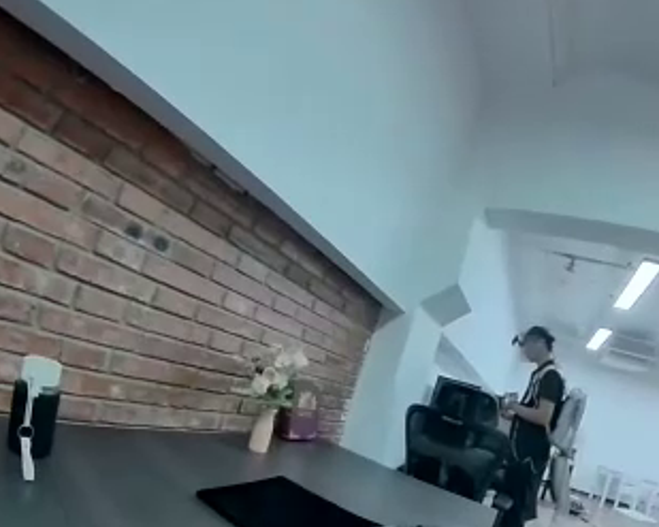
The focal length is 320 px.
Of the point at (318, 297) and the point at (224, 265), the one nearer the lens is the point at (224, 265).
